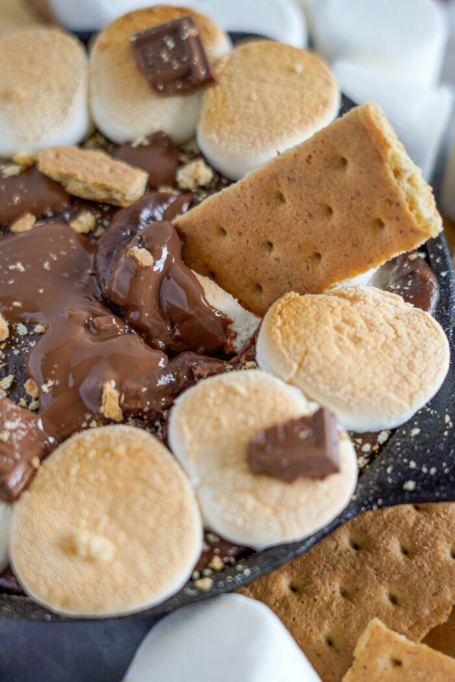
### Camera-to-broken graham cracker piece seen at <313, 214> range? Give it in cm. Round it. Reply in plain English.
From the lens, the broken graham cracker piece seen at <313, 214> is about 22 cm away.

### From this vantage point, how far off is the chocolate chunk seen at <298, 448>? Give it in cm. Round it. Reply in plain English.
The distance between the camera and the chocolate chunk seen at <298, 448> comes out to 20 cm.

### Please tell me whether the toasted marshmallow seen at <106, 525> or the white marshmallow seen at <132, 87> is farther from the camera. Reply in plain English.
Given the toasted marshmallow seen at <106, 525> and the white marshmallow seen at <132, 87>, the farther one from the lens is the white marshmallow.

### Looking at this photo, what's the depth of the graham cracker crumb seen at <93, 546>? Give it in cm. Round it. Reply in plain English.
The depth of the graham cracker crumb seen at <93, 546> is 20 cm.

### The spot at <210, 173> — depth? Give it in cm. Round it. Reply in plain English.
The depth of the spot at <210, 173> is 25 cm.

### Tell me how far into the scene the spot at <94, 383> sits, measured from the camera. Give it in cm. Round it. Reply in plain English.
The spot at <94, 383> appears at a camera distance of 21 cm.

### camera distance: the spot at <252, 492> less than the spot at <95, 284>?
Yes.

